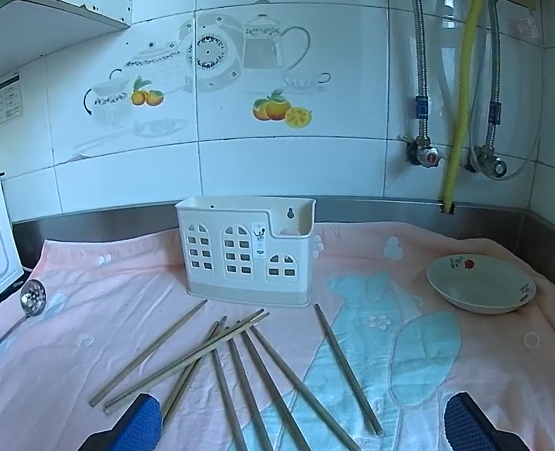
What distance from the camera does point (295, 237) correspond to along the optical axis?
18.01 inches

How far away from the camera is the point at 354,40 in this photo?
1.758 ft

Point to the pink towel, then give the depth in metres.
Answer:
[499,384], 0.300 metres

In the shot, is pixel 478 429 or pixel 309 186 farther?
pixel 309 186

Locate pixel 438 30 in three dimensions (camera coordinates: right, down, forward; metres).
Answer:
(0.273, -0.369, 0.512)

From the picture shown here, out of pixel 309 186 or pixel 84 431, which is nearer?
pixel 84 431

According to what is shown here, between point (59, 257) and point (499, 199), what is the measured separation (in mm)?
906

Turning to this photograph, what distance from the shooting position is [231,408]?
30.0cm

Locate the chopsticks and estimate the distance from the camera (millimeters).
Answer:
[243,384], 337 millimeters

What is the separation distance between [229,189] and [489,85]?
20.17 inches

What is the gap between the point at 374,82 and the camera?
1.830 feet

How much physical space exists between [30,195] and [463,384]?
0.873 meters

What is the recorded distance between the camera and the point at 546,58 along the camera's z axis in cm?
48.0

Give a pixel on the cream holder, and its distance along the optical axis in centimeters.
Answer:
(243, 253), 47.7 centimeters

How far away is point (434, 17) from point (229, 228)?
1.694ft

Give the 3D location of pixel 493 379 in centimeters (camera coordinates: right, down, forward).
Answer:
(24.4, 16.2, 31.0)

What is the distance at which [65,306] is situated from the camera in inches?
19.63

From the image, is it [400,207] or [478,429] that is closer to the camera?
[478,429]

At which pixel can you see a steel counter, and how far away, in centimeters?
(414,208), 59.7 centimeters

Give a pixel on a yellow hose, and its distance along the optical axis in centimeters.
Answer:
(465, 65), 47.6 centimeters

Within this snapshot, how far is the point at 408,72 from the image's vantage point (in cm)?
54.5

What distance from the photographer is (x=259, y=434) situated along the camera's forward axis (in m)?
0.274
